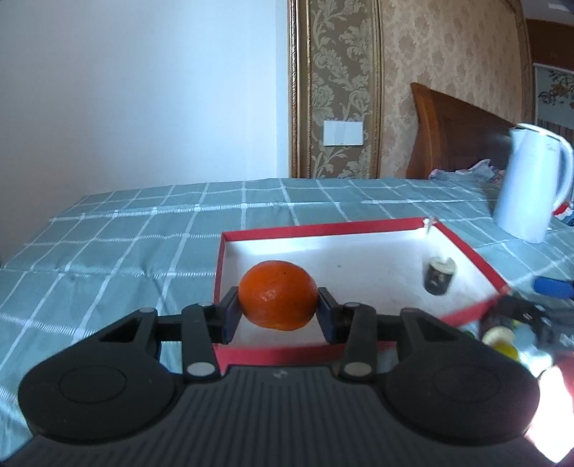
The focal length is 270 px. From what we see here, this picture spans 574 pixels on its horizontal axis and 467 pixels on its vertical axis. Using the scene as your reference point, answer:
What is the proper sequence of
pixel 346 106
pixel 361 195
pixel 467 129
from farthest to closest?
pixel 467 129 > pixel 346 106 > pixel 361 195

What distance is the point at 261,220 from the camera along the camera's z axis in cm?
45.0

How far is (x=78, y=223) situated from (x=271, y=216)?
0.40m

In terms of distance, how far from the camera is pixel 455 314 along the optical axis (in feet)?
0.64

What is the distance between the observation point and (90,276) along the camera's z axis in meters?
0.29

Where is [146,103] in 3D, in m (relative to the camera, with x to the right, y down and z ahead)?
(-0.418, -0.387, 0.699)

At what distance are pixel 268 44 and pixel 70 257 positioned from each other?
84.1 cm

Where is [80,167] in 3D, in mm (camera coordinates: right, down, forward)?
(-661, -200, 690)

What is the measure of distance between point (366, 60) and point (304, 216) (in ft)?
2.47

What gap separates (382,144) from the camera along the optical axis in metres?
1.05

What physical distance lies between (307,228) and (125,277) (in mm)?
249

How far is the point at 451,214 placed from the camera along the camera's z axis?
1.562 ft

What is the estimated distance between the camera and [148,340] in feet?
0.24

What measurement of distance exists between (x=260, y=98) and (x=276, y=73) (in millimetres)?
107

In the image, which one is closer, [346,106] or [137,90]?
[137,90]

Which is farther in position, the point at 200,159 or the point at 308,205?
the point at 200,159

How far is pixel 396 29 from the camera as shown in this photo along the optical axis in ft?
2.80

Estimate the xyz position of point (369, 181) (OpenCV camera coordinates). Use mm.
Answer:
(236, -121, 670)

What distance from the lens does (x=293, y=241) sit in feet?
1.16

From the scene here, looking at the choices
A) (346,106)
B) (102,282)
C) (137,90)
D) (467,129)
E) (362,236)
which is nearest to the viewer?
(102,282)

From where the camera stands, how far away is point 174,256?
13.63 inches

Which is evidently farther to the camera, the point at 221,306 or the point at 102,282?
the point at 102,282

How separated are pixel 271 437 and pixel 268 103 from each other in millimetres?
922
